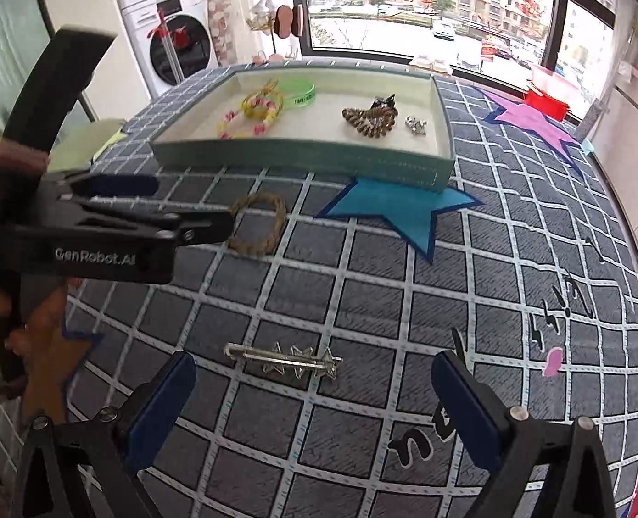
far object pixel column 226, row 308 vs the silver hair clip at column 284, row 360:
Pixel column 226, row 308.
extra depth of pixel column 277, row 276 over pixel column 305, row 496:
75 millimeters.
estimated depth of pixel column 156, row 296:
177 millimeters.
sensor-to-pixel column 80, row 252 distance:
74 millimeters.
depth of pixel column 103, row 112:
730 millimeters.
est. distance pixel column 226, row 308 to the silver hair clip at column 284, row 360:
52 millimeters.
